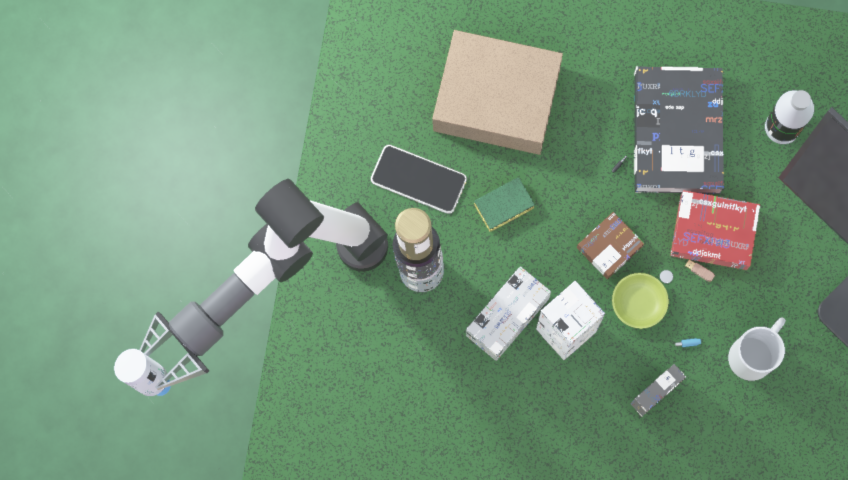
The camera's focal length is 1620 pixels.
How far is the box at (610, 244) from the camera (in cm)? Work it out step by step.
Real size ≈ 8.5 cm
Edge pixels: (592, 262), (628, 228)
Size in pixels = √((628 − 592)² + (262 − 228)²) = 50 px
Depth = focal length × real size / size in pixels = 1620 × 8.5 / 50 = 275.4 cm
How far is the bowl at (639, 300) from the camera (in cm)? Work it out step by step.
Real size ≈ 9.1 cm
Edge pixels: (612, 300), (667, 300)
Size in pixels = 667 − 612 = 55 px
Depth = focal length × real size / size in pixels = 1620 × 9.1 / 55 = 268.0 cm
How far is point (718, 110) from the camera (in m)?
2.749
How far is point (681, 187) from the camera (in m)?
2.722
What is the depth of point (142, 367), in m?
2.319
